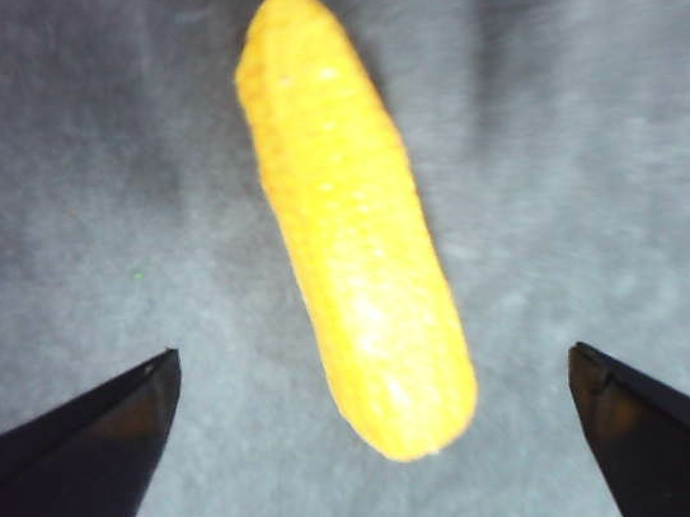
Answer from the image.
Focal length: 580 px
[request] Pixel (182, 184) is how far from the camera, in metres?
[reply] I'd say 0.170 metres.
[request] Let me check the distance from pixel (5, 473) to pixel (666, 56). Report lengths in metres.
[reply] I get 0.228 metres.
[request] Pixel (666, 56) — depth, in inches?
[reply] About 8.0 inches.
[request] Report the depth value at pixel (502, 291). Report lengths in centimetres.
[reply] 21.1 centimetres.
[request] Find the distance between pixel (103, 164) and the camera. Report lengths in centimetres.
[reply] About 16.2 centimetres.
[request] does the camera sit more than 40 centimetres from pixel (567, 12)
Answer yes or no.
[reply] No.
